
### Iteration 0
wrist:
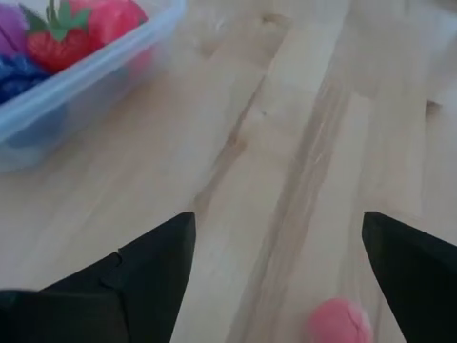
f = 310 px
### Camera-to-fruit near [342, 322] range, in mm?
148

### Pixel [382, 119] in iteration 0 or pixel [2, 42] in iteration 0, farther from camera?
pixel [382, 119] in iteration 0


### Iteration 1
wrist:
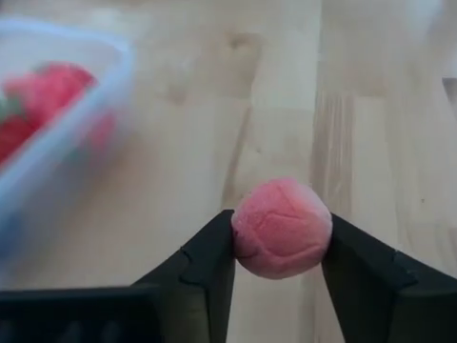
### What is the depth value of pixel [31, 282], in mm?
152

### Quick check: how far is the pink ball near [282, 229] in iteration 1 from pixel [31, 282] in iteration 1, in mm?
132


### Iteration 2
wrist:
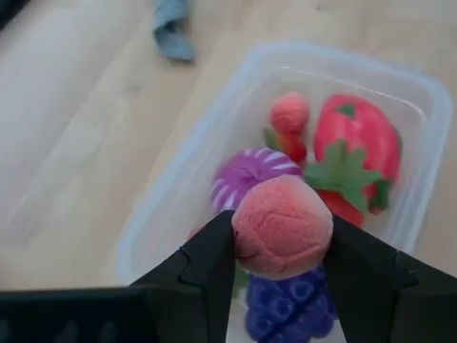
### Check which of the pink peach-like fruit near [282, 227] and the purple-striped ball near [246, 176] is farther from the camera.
purple-striped ball

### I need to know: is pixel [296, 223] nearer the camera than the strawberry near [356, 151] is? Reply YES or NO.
YES.

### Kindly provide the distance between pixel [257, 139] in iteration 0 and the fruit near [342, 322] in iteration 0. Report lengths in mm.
125

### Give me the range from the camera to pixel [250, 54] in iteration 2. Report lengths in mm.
269

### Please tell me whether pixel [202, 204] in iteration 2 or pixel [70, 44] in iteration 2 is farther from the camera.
pixel [70, 44] in iteration 2

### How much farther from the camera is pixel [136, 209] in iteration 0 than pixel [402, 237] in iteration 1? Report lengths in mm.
32

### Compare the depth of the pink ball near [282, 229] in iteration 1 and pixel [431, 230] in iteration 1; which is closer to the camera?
pink ball near [282, 229] in iteration 1

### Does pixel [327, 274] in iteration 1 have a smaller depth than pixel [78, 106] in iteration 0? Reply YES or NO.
YES.

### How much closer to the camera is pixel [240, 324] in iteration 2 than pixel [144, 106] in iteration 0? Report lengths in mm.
54

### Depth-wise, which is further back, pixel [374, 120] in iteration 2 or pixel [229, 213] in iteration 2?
pixel [374, 120] in iteration 2

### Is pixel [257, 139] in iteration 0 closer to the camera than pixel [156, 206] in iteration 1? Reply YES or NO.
NO.

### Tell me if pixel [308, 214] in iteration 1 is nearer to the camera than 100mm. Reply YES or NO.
YES.

